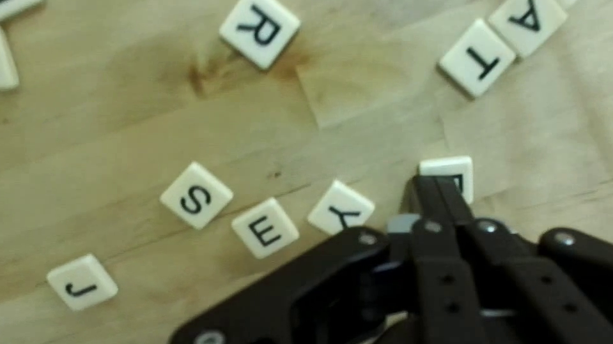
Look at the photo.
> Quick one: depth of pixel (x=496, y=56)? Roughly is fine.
Its depth is about 15 cm.
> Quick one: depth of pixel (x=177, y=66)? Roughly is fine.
Its depth is about 16 cm.
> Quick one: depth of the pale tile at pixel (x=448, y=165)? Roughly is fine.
Its depth is about 17 cm.
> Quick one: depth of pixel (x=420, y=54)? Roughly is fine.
Its depth is about 15 cm.
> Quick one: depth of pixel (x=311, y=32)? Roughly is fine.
Its depth is about 15 cm.
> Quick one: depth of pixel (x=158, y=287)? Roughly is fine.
Its depth is about 19 cm.
